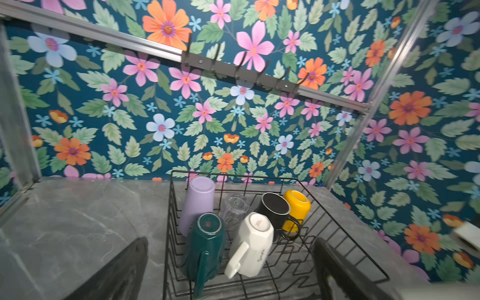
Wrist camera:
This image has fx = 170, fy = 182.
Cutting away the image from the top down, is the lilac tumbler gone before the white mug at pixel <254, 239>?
yes
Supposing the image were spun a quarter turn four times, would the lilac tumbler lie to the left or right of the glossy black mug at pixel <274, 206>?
left
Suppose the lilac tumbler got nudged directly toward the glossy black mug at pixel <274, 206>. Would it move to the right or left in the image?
right
